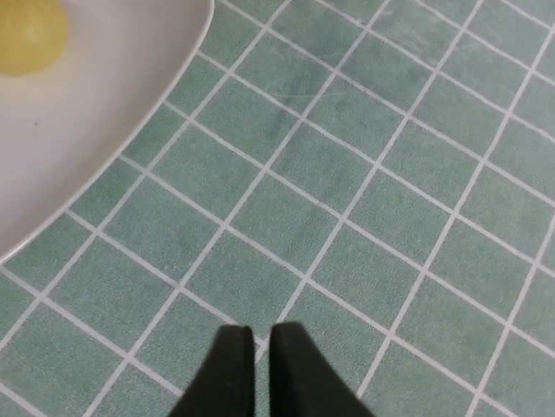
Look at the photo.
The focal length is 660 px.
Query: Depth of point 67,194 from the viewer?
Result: Around 0.303 meters.
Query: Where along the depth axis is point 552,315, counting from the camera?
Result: Around 0.344 meters.
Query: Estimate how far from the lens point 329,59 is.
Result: Around 0.390 meters.
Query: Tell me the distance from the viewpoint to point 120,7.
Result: Around 0.365 meters.
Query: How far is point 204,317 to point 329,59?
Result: Around 0.173 meters.
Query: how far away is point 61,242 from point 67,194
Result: Around 0.025 meters.
